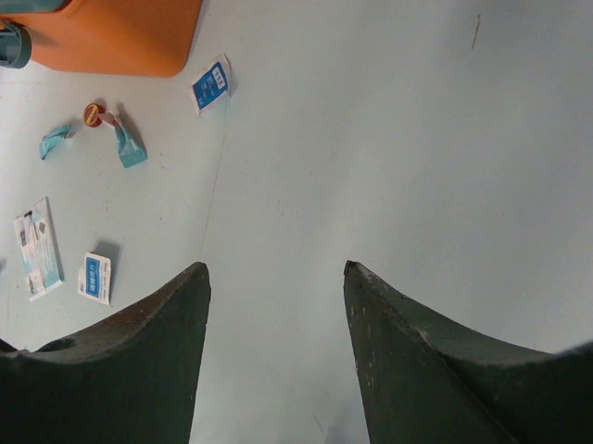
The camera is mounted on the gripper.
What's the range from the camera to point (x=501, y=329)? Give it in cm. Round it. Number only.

26

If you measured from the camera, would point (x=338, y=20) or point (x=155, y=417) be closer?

point (x=155, y=417)

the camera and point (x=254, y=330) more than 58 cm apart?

no

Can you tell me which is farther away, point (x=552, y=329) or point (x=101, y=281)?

point (x=101, y=281)

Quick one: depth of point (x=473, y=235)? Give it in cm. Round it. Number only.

27

